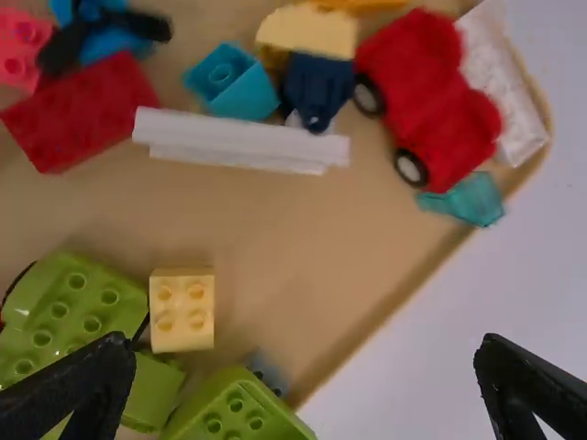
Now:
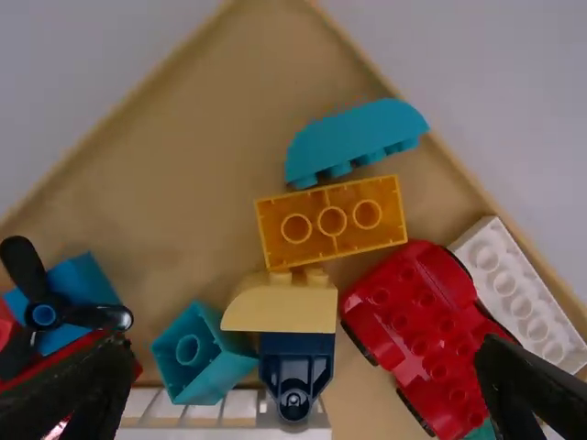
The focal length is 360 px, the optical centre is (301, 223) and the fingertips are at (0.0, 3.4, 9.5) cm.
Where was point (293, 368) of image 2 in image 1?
[316, 86]
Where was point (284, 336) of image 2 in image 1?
[311, 60]
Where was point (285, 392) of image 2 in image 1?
[309, 105]
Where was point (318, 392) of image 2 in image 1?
[336, 109]
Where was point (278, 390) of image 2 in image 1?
[304, 102]
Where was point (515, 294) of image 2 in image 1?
[489, 77]
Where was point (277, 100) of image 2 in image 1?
out of view
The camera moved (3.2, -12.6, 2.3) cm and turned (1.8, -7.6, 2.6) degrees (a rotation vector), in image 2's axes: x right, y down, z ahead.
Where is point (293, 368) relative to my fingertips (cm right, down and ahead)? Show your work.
Match in image 1: (316, 86)
Lens distortion: small
Corrected for the turn = (316, 86) rotated by (-1.8, 7.6, -2.6) degrees = (358, 95)
Disparity in y = 95 - 368 = -273 px
Pixels from centre = 95 - 223 = -128 px
Depth = (focal length · move down - pixels from centre · move ahead) / disparity = (360 · (-12.6) - (-128) · 2.3) / (-273) = (-4536 - (-294.4)) / (-273) = -4241.6 / (-273) = 15.5 cm
Right of the camera = (x - centre x) · depth / focal length = (293 - 301) · 15.5 / 360 = -0.3 cm
Down from the camera = (y - centre y) · depth / focal length = (368 - 223) · 15.5 / 360 = 6.2 cm
Offset = (right, down, depth) - fingertips = (-0.3, 6.2, 15.5) - (0.0, 3.4, 9.5) = (-0.3, 2.8, 6.0) cm
Between the fingers? no
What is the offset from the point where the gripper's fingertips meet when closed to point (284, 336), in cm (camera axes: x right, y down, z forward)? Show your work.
Match in image 1: (311, 60)
Lens distortion: small
Corrected for the turn = (311, 60) rotated by (-1.8, 7.6, -2.6) degrees = (352, 70)
Disparity in y = 70 - 336 = -266 px
Pixels from centre = 70 - 223 = -153 px
Depth = (focal length · move down - pixels from centre · move ahead) / disparity = (360 · (-12.6) - (-153) · 2.3) / (-266) = (-4536 - (-351.9)) / (-266) = -4184.1 / (-266) = 15.7 cm
Right of the camera = (x - centre x) · depth / focal length = (284 - 301) · 15.7 / 360 = -0.7 cm
Down from the camera = (y - centre y) · depth / focal length = (336 - 223) · 15.7 / 360 = 4.9 cm
Offset = (right, down, depth) - fingertips = (-0.7, 4.9, 15.7) - (0.0, 3.4, 9.5) = (-0.7, 1.5, 6.2) cm
Between the fingers? no
